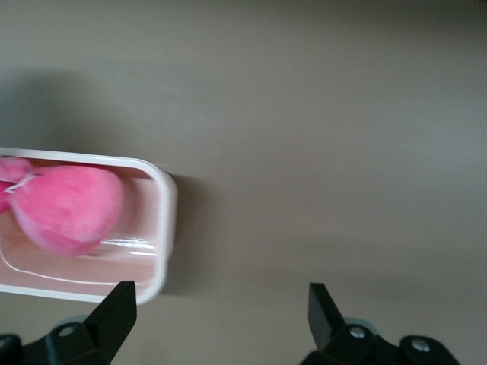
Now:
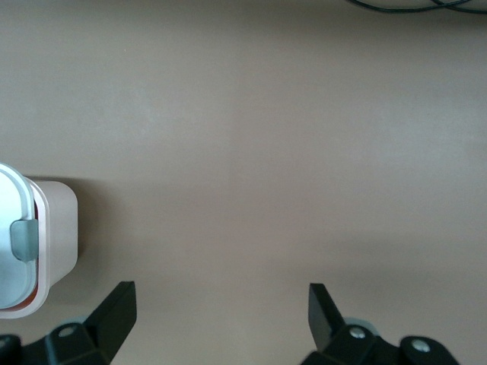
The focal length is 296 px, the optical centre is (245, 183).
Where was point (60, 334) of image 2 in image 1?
on the gripper
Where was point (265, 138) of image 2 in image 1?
[373, 134]
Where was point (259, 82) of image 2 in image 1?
[370, 77]
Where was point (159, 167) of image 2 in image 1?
[262, 159]
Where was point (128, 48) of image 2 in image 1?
[238, 36]
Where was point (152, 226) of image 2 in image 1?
[250, 219]
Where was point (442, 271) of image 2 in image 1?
out of view
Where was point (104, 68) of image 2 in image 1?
[211, 55]
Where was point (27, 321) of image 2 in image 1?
hidden
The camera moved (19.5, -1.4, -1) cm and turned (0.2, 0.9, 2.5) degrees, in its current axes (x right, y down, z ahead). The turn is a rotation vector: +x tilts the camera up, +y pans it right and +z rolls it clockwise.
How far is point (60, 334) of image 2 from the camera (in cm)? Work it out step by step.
In image 1: it moves with the camera, so can't triangulate
Depth ≈ 10.5 cm
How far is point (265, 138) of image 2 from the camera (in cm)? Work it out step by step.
In image 1: (373, 134)
Lens distortion: small
Without the rotation = (373, 134) rotated by (-0.2, -0.9, -2.5) degrees = (365, 130)
Parallax in x = 365 − 265 = 100 px
Pixels from centre = 365 − 245 = 120 px
Depth = (focal length × move right − pixels from centre × move ahead) / parallax = (296 × 19.5 − 120 × (-1)) / 100 = (5772 − (-120)) / 100 = 5892 / 100 = 58.9 cm
